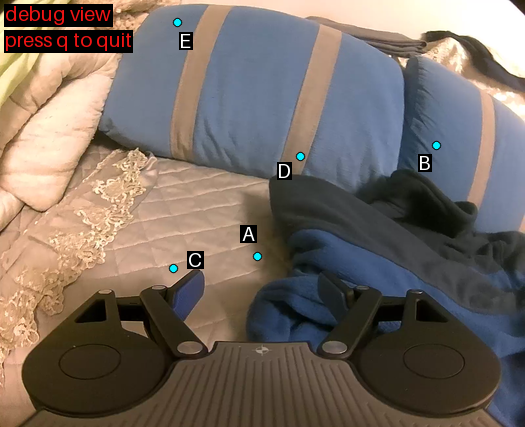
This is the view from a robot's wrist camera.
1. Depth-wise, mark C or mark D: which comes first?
That's mark C.
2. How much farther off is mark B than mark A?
Approximately 68 mm.
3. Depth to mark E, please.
Looks like 328 mm.
